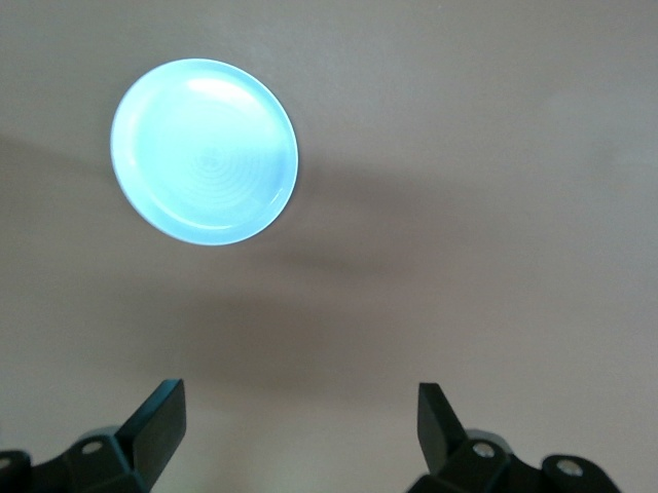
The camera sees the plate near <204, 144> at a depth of 16.1 inches.
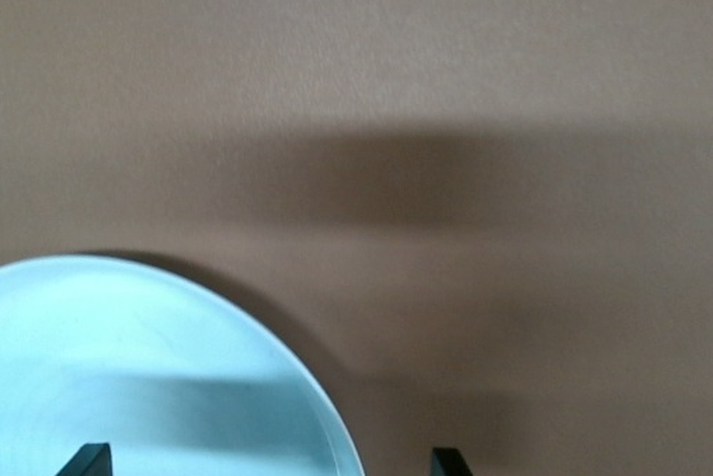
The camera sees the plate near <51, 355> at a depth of 7.7 inches.
